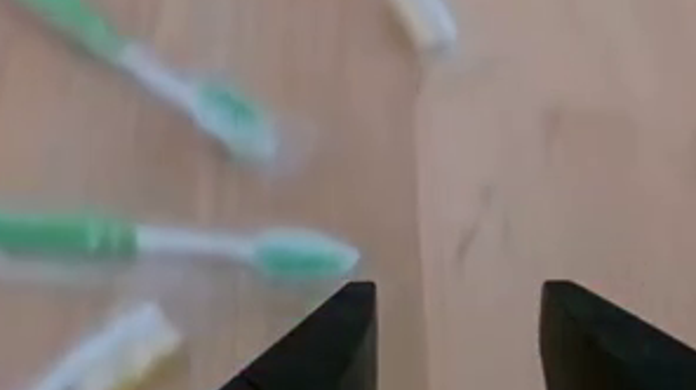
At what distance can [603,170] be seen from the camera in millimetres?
263

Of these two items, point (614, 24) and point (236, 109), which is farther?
point (614, 24)

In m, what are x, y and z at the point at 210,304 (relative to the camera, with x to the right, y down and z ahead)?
(-0.040, 0.032, 0.225)

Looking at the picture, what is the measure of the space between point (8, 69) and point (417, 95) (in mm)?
140

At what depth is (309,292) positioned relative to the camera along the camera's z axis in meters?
0.23

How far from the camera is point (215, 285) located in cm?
22.8

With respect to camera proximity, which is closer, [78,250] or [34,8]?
[78,250]

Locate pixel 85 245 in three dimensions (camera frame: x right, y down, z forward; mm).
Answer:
(-77, 15, 228)

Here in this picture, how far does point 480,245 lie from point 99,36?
0.492ft

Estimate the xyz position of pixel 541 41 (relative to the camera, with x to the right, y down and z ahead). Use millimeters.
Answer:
(76, -60, 291)

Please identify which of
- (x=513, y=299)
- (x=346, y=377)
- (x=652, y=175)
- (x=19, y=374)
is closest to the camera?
(x=346, y=377)

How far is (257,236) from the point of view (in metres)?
0.24

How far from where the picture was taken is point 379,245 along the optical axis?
240 millimetres

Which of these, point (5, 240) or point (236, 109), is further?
point (236, 109)

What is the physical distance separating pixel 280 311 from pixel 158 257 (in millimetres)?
40

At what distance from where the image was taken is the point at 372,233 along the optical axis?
242 mm

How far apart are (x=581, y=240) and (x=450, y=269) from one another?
0.05m

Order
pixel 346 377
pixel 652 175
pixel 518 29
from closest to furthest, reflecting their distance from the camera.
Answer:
1. pixel 346 377
2. pixel 652 175
3. pixel 518 29

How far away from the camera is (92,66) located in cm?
26.3

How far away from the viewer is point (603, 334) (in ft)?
0.28

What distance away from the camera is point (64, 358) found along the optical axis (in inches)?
8.37

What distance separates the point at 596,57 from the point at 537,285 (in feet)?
0.34
